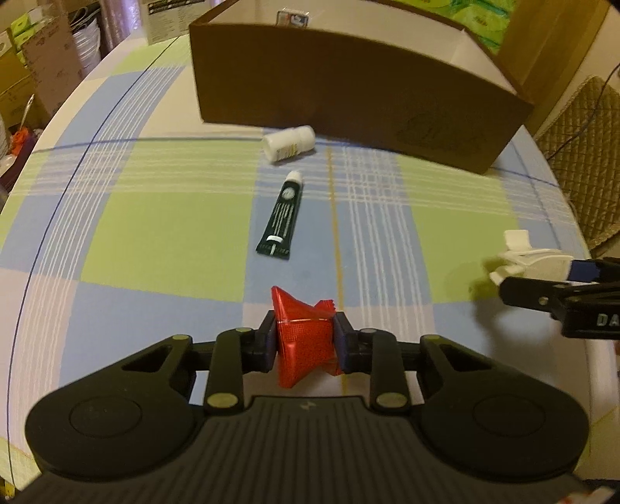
Prompt: Can you tell me which is farther away, the spot at (553, 232) or the spot at (167, 195)?
Response: spot at (553, 232)

Prompt: What depth does the camera see the spot at (135, 159) at in inches?
Response: 10

Prompt: Can you estimate how far the spot at (553, 232) is from the spot at (217, 138) in inches?
Response: 17

Prompt: Are the camera and the spot at (152, 302) separated by more than 16 in?
Response: nope

